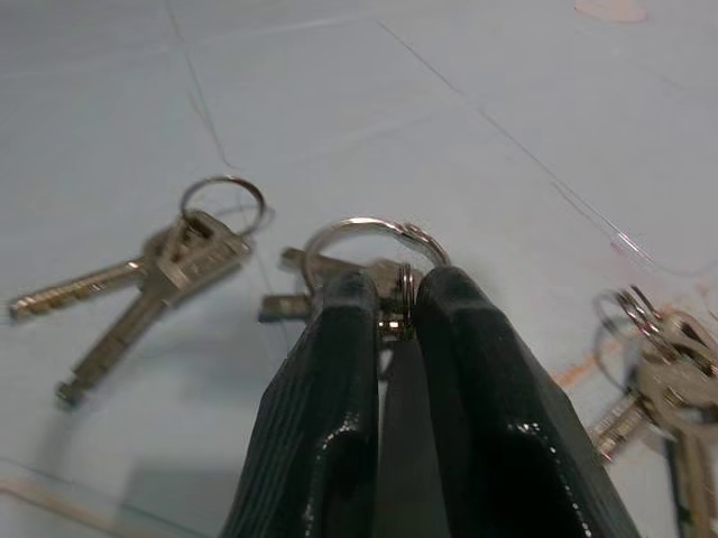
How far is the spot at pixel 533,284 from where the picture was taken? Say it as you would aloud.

One hundred thirty-one millimetres.

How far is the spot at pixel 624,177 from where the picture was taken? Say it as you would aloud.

One hundred seventy-three millimetres.

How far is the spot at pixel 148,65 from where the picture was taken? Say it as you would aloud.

Two hundred twenty millimetres.

